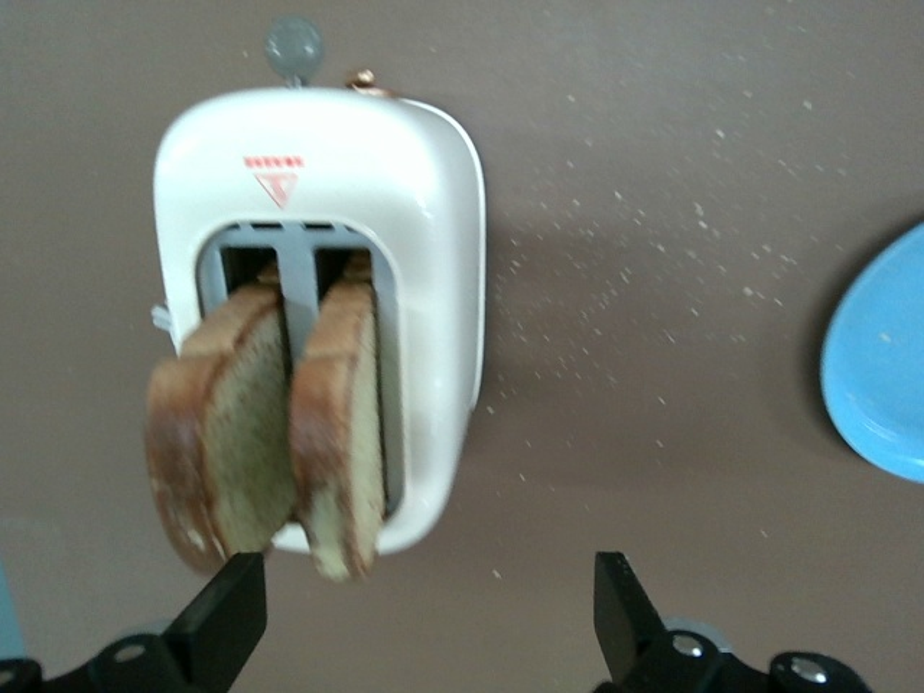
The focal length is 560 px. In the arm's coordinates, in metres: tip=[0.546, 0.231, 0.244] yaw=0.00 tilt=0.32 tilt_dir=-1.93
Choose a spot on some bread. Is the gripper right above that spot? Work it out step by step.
Bread: at (335, 439)
Where the gripper would land: (492, 306)
Gap right in the image ≈ -0.035 m
Gap up in the image ≈ 0.024 m (as if seen from straight overhead; perspective puts the point's pixel below the landing spot)
Image right, in the arm's axes = (cos(yaw), sin(yaw)) = (cos(0.00), sin(0.00)) = (1.000, 0.000)
Image up, in the arm's axes = (-sin(yaw), cos(yaw)) = (0.000, 1.000)
Move = gap right · image right + gap up · image up = -0.035 · (1.000, 0.000) + 0.024 · (0.000, 1.000) = (-0.035, 0.024) m
Goal = tip + move = (0.546, 0.231) + (-0.035, 0.024) = (0.511, 0.255) m
Distance to move = √((-0.035)² + 0.024²) = 0.042 m
Lined up (within 0.02 m)? 0.042 ≥ 0.02, so no
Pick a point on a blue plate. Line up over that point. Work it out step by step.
Blue plate: at (874, 342)
Where the gripper would land: (492, 306)
Gap right in the image ≈ 0.257 m
Gap up in the image ≈ -0.020 m
Image right, in the arm's axes = (cos(yaw), sin(yaw)) = (cos(0.00), sin(0.00)) = (1.000, 0.000)
Image up, in the arm's axes = (-sin(yaw), cos(yaw)) = (0.000, 1.000)
Move = gap right · image right + gap up · image up = 0.257 · (1.000, 0.000) + (-0.020) · (0.000, 1.000) = (0.257, -0.020) m
Goal = tip + move = (0.546, 0.231) + (0.257, -0.020) = (0.803, 0.211) m
Distance to move = √(0.257² + (-0.020)²) = 0.258 m
Lined up before moving (within 0.02 m)? 0.258 ≥ 0.02, so no
